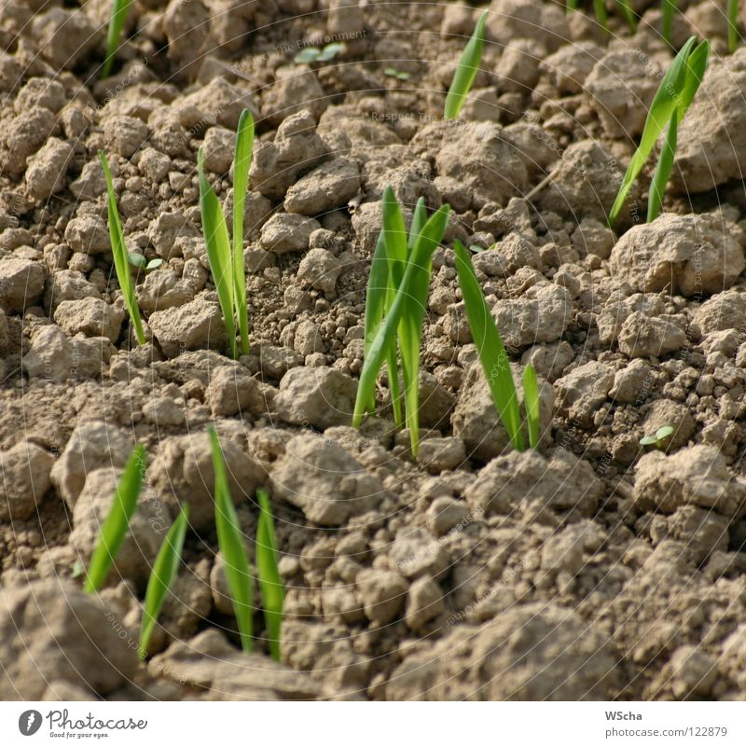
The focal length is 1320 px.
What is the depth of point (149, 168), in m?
0.534
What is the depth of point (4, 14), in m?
0.595
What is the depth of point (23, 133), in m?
0.544
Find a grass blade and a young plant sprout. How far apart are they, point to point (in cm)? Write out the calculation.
Grass blade: at (239, 221), depth ~ 46.5 cm
Young plant sprout: at (399, 305), depth ~ 41.5 cm
Gap in the image plane ~ 6.4 cm
Depth gap = 46.5 - 41.5 = 5.0 cm
Straight-line distance = sqrt(gap in the image plane**2 + depth gap**2) = sqrt(6.4**2 + 5.0**2) = 8.1 cm
